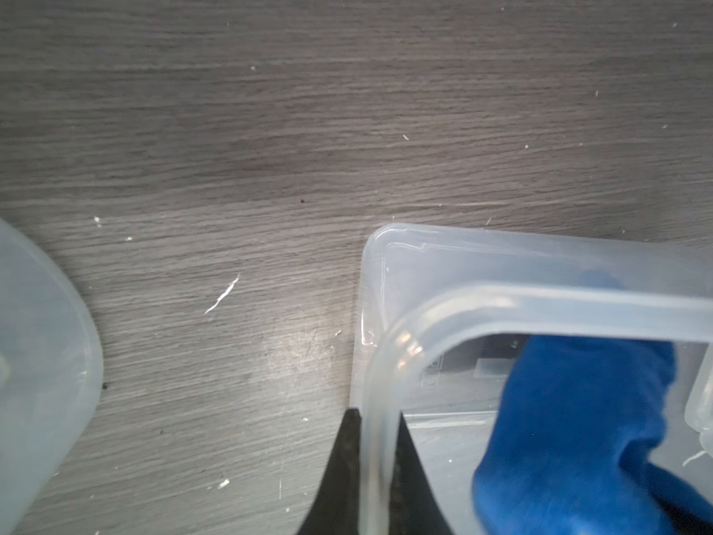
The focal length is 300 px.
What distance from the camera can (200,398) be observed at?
162 millimetres

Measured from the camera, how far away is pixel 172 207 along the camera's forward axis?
13.0 cm

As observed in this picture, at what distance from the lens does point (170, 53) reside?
112 mm

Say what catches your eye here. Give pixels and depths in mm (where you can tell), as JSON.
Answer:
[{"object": "round lunch box", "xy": [2, 346]}, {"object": "bunched blue cloth", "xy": [581, 426], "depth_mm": 114}]

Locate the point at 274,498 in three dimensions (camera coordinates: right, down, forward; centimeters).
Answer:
(-5.1, 13.6, 19.5)

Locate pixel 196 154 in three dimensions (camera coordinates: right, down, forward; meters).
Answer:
(-0.066, -0.044, 0.125)

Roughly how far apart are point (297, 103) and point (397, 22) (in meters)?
0.05

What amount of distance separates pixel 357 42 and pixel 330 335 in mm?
130

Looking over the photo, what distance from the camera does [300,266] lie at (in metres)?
0.15

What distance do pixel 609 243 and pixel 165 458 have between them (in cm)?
28.2

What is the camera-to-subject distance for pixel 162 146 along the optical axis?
0.400 feet

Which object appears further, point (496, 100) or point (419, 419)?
point (419, 419)

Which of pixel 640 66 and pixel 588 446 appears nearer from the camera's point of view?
pixel 588 446

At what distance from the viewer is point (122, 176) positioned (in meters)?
0.12

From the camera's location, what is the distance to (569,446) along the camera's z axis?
112 millimetres

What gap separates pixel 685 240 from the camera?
0.613ft

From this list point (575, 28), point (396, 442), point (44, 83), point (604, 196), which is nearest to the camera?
point (396, 442)

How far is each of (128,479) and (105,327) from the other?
0.287 ft
